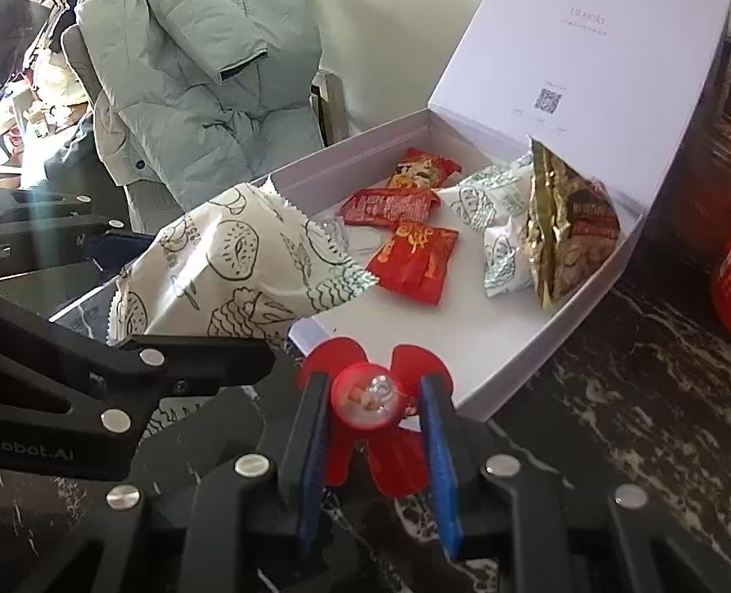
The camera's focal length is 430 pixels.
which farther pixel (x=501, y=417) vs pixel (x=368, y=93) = pixel (x=368, y=93)
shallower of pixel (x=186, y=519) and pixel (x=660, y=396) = pixel (x=186, y=519)
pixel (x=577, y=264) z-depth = 9.2 in
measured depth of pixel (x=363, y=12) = 26.6 in
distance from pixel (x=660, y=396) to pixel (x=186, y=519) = 10.8 in
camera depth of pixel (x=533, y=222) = 9.3 in
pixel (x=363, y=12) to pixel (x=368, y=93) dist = 6.9 in
